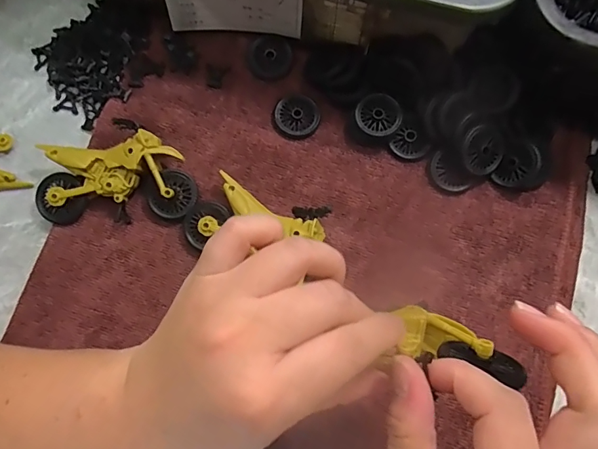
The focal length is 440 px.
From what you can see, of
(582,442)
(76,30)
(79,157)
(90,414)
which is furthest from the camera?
(76,30)

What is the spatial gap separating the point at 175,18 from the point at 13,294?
0.25 metres

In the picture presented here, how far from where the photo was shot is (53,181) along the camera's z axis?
1.104 feet

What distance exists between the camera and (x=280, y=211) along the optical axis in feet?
1.12

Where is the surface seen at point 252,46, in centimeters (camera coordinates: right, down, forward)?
(-3.9, -14.9, 36.6)

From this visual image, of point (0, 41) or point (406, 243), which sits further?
point (0, 41)

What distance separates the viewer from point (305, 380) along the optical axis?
0.15 m

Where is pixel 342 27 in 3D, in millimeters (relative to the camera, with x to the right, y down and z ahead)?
(34, -151, 336)

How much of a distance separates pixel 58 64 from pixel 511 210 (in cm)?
38.9

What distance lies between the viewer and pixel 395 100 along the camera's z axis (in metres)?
0.34

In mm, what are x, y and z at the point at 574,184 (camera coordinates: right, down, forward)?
(217, -31, 344)

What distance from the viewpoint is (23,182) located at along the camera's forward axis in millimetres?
347

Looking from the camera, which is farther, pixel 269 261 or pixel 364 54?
pixel 364 54

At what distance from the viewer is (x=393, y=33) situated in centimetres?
32.1

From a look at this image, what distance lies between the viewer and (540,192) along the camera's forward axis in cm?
34.2

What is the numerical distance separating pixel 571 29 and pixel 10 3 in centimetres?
44.8

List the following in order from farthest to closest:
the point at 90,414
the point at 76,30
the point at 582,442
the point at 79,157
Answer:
the point at 76,30
the point at 79,157
the point at 90,414
the point at 582,442

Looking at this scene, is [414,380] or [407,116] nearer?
[414,380]

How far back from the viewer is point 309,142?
35.5cm

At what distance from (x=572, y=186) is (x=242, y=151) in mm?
262

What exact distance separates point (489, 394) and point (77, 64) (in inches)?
14.98

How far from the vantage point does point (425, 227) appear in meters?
0.34

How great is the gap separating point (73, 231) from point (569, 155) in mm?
395
